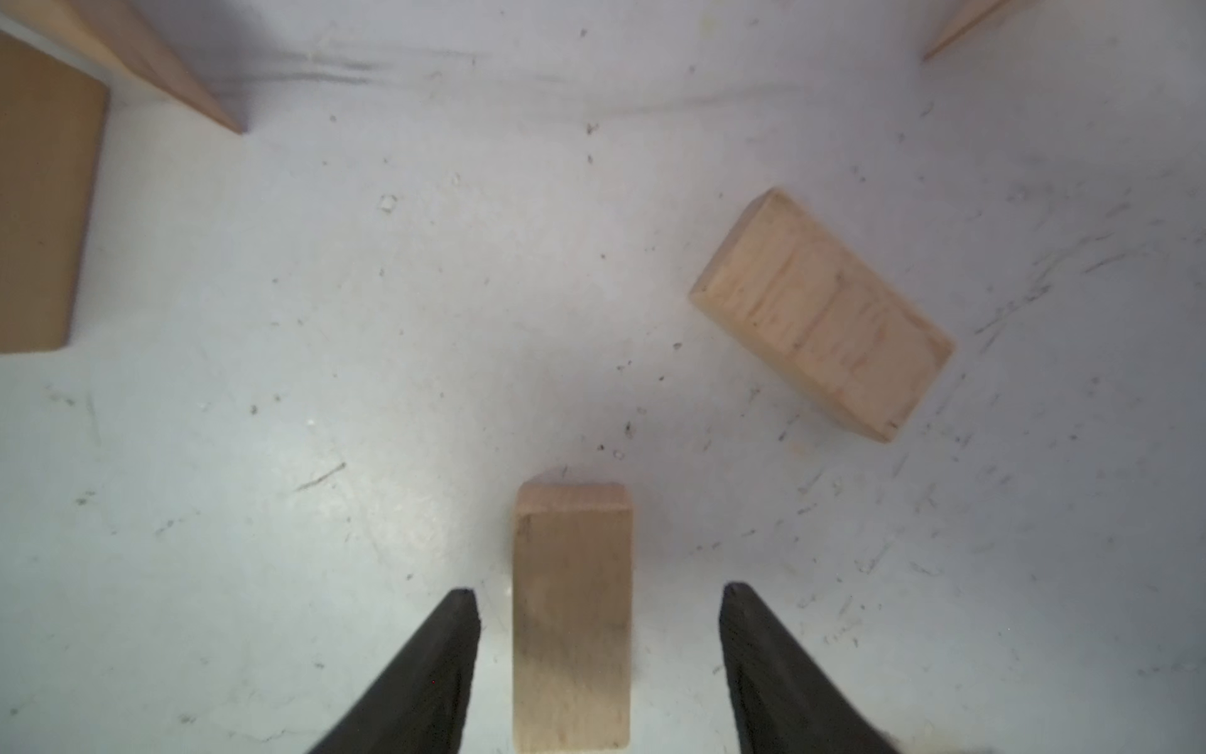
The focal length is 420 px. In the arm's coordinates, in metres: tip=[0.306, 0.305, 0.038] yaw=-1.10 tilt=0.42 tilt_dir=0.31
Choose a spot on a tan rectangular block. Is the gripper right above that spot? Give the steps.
Tan rectangular block: pixel (572, 536)
Going straight down, the gripper lands at: (598, 604)
Error right in the image: about -0.005 m
Error up in the image: about 0.016 m
Image right, in the arm's axes = (cos(yaw), sin(yaw)) = (cos(-1.10), sin(-1.10)) = (0.454, -0.891)
Image up, in the arm's axes = (-sin(yaw), cos(yaw)) = (0.891, 0.454)
Move = error right * image right + error up * image up = -0.005 * (0.454, -0.891) + 0.016 * (0.891, 0.454) = (0.012, 0.012) m
New position = tip + move = (0.306, 0.305) + (0.012, 0.012) = (0.318, 0.317) m
Distance to move = sqrt(0.012^2 + 0.012^2) = 0.017 m
Lined up (within 0.02 m)? 0.017 < 0.02, so yes
